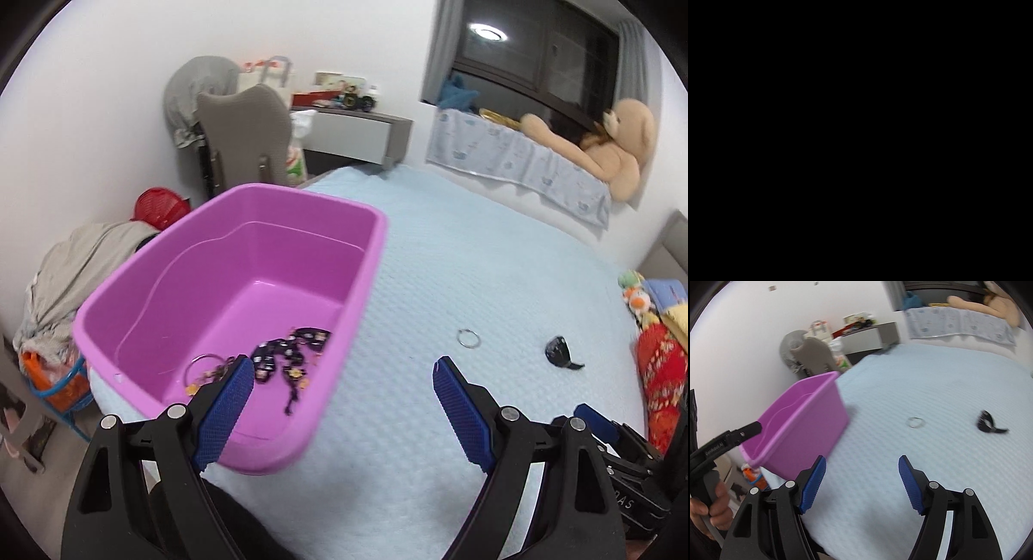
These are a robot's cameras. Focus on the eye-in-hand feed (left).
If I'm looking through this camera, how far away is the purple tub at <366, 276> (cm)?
24.8 centimetres or so.
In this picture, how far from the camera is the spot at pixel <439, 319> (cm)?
It's 48.1 centimetres away.
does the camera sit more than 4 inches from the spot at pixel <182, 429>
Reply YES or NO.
NO
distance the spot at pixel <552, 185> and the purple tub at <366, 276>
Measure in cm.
Roughly 142.4 centimetres.
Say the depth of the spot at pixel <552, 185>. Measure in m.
Approximately 1.002 metres.
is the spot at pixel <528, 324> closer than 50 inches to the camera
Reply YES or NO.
YES
